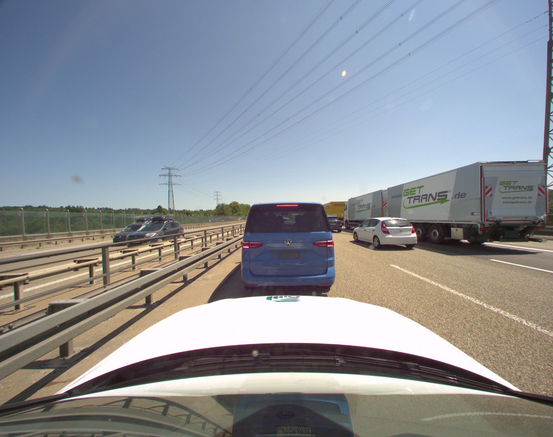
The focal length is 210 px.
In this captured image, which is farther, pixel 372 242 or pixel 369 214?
pixel 369 214

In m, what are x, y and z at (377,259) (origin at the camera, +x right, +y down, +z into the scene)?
(3.42, 1.47, 7.29)

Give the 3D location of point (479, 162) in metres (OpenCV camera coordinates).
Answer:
(7.97, -2.17, 8.28)

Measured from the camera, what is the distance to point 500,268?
578cm

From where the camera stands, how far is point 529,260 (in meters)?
6.68

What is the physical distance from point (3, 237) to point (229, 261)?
24311 mm

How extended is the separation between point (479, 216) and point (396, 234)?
2.97 meters

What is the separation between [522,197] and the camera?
325 inches

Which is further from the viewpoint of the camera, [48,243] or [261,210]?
[48,243]

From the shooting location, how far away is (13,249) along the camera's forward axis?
17767 millimetres

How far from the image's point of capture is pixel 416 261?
6937 millimetres

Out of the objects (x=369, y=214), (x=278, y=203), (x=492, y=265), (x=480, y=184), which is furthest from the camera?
(x=369, y=214)

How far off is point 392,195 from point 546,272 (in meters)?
10.1

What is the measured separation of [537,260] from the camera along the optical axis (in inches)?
263

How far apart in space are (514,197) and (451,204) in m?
1.97

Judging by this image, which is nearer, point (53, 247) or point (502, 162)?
point (502, 162)

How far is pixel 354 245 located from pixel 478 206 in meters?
5.15

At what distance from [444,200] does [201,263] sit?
11.6 meters

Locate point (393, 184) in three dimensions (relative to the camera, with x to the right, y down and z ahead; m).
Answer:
(8.14, -2.33, 14.87)

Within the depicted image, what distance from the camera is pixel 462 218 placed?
924cm

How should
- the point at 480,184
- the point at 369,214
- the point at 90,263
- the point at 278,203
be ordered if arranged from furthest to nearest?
the point at 369,214 → the point at 480,184 → the point at 90,263 → the point at 278,203

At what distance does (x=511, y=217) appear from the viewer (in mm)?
8253

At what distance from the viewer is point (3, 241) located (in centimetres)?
1753
